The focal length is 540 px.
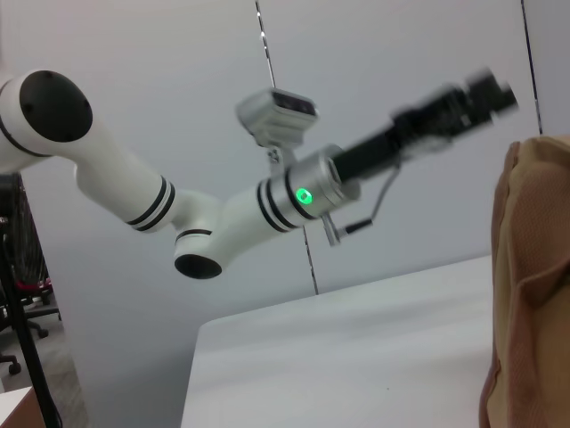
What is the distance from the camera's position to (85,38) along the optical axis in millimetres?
768

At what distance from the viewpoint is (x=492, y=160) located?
860 millimetres

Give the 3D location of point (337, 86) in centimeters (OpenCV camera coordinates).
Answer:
(7.1, -19.4, 81.7)

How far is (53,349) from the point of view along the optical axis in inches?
127.23

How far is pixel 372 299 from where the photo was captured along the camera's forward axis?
0.767 meters

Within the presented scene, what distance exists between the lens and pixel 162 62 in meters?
0.783

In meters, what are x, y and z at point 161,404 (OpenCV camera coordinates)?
(-0.202, 0.295, 0.849)

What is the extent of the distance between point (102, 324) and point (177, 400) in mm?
167

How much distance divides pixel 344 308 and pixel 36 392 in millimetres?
1079

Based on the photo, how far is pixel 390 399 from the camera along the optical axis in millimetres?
486

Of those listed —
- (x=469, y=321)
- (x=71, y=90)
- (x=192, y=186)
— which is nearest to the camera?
(x=71, y=90)

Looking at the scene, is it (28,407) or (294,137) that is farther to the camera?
(28,407)

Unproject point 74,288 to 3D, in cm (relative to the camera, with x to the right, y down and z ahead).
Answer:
(-32.5, 11.0, 81.5)

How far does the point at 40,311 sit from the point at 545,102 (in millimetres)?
3531

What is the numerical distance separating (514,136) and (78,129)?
0.673 m

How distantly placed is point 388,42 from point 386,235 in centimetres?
29.6

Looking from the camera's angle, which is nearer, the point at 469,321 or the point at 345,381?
the point at 345,381

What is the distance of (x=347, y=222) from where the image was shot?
2.771 feet

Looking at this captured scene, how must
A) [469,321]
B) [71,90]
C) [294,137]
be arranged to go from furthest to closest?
[469,321] > [294,137] > [71,90]

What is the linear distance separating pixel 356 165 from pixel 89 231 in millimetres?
489

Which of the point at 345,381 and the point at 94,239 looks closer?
the point at 345,381

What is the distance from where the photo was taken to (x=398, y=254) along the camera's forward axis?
860mm

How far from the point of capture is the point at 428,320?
2.121 feet
